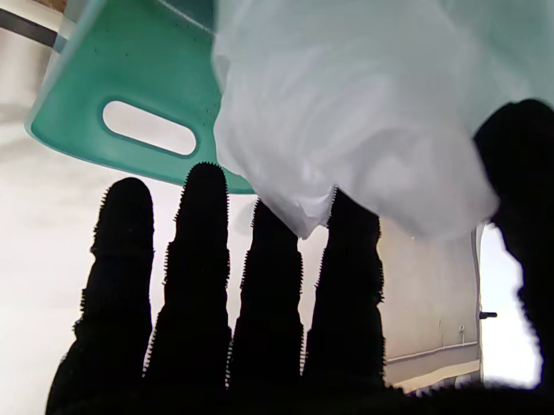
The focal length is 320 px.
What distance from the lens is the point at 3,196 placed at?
0.993 ft

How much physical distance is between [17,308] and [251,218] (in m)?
0.306

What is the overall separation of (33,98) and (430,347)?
877 millimetres

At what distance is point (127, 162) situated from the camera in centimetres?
23.9

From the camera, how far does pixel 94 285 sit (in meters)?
0.089

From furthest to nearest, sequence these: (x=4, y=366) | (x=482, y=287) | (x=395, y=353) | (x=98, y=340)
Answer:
1. (x=482, y=287)
2. (x=395, y=353)
3. (x=4, y=366)
4. (x=98, y=340)

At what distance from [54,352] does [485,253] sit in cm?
113.2

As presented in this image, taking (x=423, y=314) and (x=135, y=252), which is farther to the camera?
(x=423, y=314)

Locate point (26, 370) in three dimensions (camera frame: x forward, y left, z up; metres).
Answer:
(0.311, 0.261, -0.170)

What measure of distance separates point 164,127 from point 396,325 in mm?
589

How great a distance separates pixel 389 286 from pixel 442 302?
0.803ft

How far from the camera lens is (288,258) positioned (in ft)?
0.337

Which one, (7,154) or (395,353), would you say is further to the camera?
(395,353)

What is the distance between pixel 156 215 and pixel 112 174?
7.5 cm

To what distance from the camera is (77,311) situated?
13.47 inches

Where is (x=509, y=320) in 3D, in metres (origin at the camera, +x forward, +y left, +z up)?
(1.009, -0.716, -0.350)

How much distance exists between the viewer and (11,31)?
0.305 m

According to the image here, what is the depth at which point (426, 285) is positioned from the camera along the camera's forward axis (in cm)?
75.9

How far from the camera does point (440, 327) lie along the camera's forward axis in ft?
2.602

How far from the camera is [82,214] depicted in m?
0.349

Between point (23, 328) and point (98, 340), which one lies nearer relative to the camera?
point (98, 340)

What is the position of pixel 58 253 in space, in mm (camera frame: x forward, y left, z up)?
(334, 241, -51)

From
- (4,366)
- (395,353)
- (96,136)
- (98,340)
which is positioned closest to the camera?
(98,340)
